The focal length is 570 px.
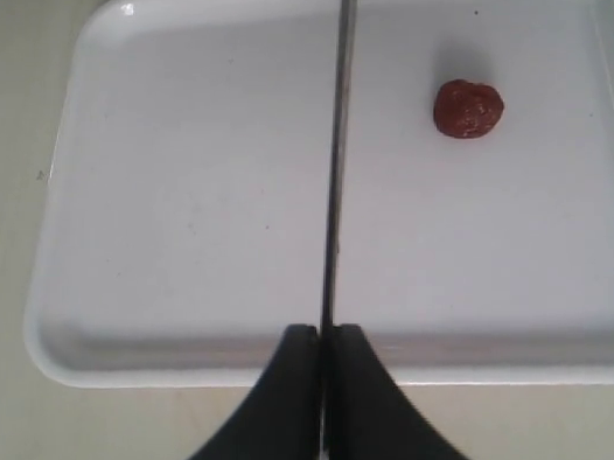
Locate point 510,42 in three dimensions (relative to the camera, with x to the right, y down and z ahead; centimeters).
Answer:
(9.2, -8.5, 25.6)

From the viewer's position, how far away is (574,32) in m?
0.25

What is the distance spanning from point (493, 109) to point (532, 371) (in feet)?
0.34

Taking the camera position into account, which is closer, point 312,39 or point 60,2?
point 312,39

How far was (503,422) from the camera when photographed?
21.0 cm

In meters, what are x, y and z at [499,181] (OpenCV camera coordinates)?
(0.079, -0.020, 0.236)

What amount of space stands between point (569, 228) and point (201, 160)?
160mm

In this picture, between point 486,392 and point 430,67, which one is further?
point 430,67

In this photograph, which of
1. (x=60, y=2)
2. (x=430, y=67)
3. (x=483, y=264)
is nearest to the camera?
(x=483, y=264)

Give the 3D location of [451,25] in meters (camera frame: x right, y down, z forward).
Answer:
(0.067, -0.096, 0.264)

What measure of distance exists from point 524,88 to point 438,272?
0.09m

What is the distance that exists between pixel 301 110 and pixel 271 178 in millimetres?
36

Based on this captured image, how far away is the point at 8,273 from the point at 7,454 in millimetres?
77

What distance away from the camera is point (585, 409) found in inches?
8.11

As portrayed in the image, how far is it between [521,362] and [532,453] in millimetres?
31

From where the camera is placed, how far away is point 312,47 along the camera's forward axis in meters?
0.27

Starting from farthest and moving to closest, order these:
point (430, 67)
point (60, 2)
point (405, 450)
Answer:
point (60, 2) > point (430, 67) > point (405, 450)

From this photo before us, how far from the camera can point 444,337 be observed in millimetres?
221

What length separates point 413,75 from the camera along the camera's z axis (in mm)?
259

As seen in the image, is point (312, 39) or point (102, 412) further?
point (312, 39)

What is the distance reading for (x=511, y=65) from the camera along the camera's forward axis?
0.25 meters

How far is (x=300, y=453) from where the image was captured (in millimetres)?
73

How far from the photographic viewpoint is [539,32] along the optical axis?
0.26 m
